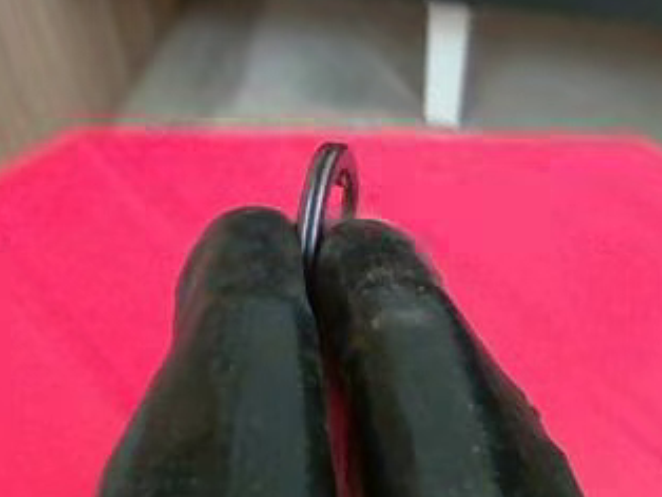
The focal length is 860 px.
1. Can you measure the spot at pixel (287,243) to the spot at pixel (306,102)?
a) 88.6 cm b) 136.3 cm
a) 88.6 cm
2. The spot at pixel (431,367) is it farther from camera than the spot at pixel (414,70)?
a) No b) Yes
a) No
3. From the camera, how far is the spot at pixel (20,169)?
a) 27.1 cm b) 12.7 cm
a) 27.1 cm
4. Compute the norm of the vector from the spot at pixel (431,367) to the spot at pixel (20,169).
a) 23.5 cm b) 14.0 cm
a) 23.5 cm
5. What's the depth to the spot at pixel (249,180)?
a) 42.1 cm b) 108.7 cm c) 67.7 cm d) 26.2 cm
d) 26.2 cm
